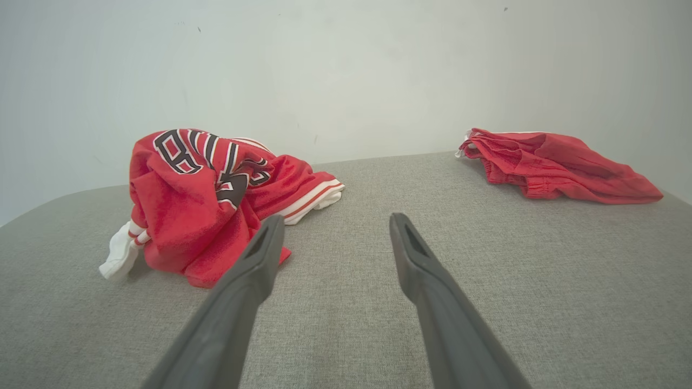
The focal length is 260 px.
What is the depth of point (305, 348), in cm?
17.9
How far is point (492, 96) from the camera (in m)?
0.534
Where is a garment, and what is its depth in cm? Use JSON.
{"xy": [212, 182], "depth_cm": 21.2}
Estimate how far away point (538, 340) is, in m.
0.166
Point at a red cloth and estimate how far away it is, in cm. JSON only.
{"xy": [546, 162], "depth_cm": 27.0}
